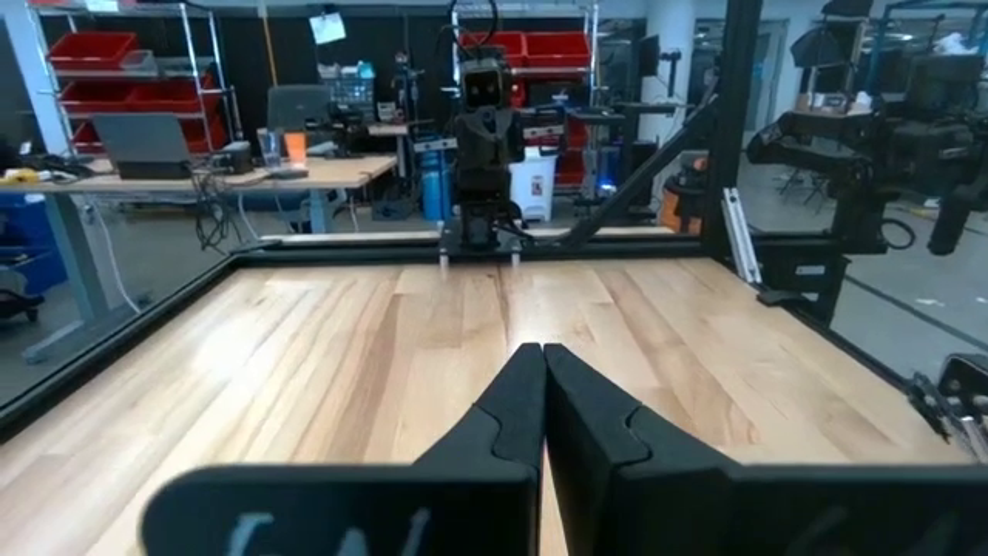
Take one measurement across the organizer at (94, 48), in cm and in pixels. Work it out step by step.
Physical size ≈ 64.3 cm
Edges: (50, 50), (131, 50)
Apparent size = 131 - 50 = 81 px
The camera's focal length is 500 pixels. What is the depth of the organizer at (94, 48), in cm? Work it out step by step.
Depth = focal length · physical size / apparent size = 500 · 64.3 / 81 = 396.9 cm
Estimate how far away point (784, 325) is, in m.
0.552
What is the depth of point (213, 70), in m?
4.384
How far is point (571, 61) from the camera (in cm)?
419.4
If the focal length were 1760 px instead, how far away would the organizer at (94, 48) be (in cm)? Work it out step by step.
Depth = focal length · physical size / apparent size = 1760 · 64.3 / 81 = 1397.1 cm
